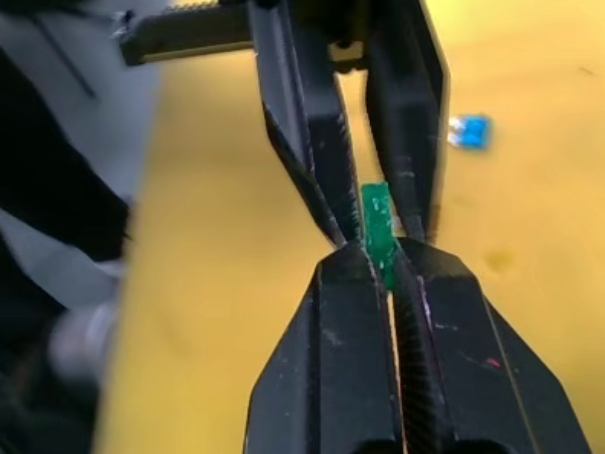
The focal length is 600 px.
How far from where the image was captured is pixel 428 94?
0.124 m

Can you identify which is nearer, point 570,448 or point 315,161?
point 570,448

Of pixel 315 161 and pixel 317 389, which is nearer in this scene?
pixel 317 389

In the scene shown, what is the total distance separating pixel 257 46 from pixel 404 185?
44 millimetres

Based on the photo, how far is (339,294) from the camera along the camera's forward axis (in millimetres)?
75

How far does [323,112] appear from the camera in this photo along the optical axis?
0.380ft

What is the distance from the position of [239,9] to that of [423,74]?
1.86 inches

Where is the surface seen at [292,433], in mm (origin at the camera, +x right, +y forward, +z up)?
(-1, 61, -21)

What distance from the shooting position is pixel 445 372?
0.211 feet

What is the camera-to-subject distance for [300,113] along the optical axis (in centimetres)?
11.7

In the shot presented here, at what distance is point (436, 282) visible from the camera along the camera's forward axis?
0.076 metres

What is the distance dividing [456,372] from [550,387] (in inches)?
0.46

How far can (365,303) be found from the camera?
0.073 m

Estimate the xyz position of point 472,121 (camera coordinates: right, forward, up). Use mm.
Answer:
(83, 286, 51)

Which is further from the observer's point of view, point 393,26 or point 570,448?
point 393,26

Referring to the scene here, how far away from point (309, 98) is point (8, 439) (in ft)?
1.153

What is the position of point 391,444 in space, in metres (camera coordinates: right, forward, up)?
(0.009, 0.059, -0.022)

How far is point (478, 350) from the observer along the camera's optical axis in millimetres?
67

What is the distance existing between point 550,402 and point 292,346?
30 mm

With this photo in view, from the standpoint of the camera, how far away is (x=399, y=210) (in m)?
0.126
